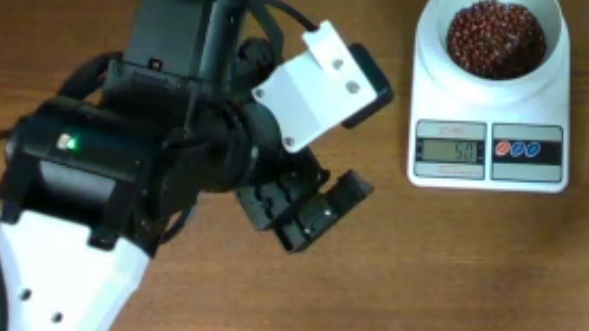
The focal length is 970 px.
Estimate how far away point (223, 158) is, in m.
0.57
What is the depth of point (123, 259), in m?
0.46
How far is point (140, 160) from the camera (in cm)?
46.5
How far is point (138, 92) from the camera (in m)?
0.52
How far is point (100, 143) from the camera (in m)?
0.47
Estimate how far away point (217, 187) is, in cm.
58.8
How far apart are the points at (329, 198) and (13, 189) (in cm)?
22.4
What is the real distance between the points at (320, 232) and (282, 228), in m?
0.03
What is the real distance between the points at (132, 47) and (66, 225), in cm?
11.0
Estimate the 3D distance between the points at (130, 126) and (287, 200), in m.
0.17
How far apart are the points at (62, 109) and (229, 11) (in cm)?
10.9
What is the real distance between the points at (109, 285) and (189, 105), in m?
0.11
